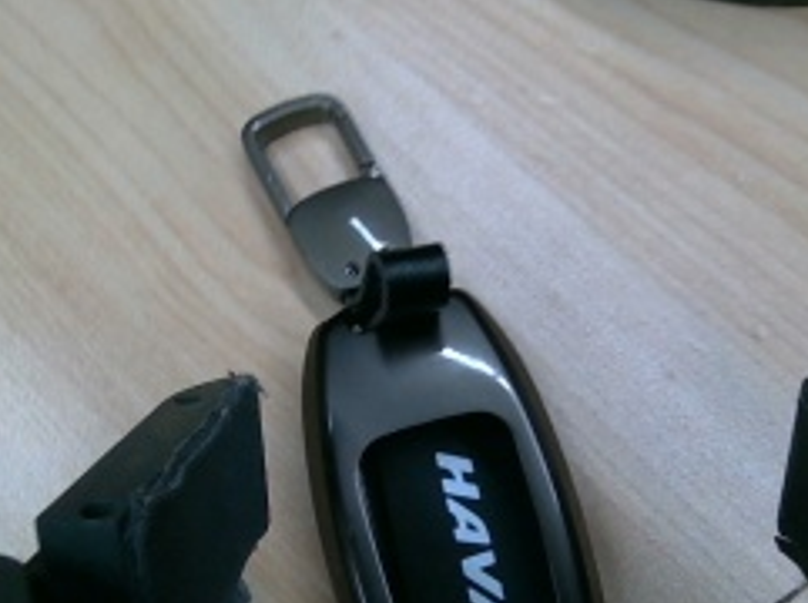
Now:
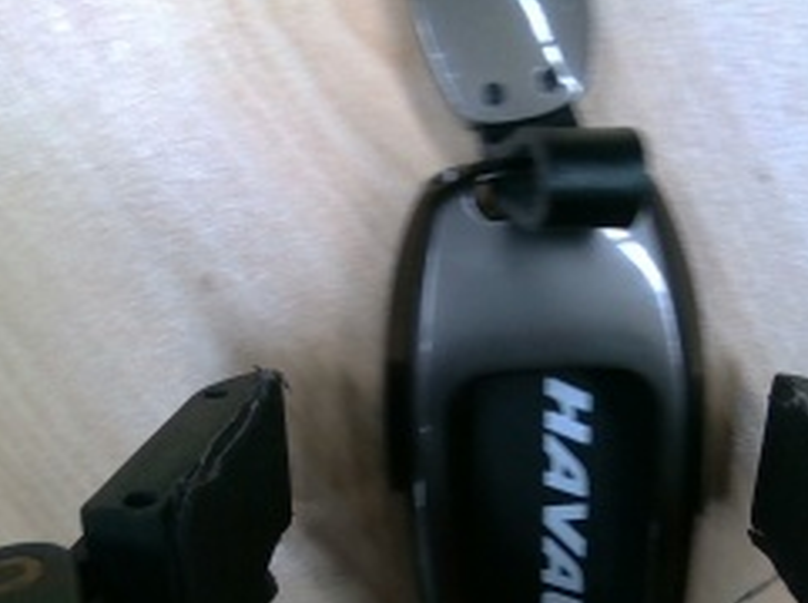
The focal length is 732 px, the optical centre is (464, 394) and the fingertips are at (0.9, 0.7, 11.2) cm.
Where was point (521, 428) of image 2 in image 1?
[424, 492]
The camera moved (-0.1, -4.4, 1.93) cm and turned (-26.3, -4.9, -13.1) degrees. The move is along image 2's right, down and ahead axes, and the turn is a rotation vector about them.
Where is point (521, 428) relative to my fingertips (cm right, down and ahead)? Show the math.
In image 1: (424, 492)
Lens distortion: small
Corrected for the turn = (424, 492) rotated by (26.3, 4.9, 13.1) degrees = (505, 145)
Parallax in y = 145 − 428 = -283 px
Pixels from centre = 145 − 394 = -249 px
Depth = (focal length × move down − pixels from centre × move ahead) / parallax = (732 × (-4.4) − (-249) × 1.93) / (-283) = (-3220.8 − (-480.57)) / (-283) = -2740.23 / (-283) = 9.7 cm
Right of the camera = (x − centre x) × depth / focal length = (521 − 464) × 9.7 / 732 = 0.8 cm
Down from the camera = (y − centre y) × depth / focal length = (428 − 394) × 9.7 / 732 = 0.5 cm
Offset = (right, down, depth) − fingertips = (0.8, 0.5, 9.7) − (0.9, 0.7, 11.2) = (-0.1, -0.2, -1.5) cm
Would closing now pinch that exact spot? yes
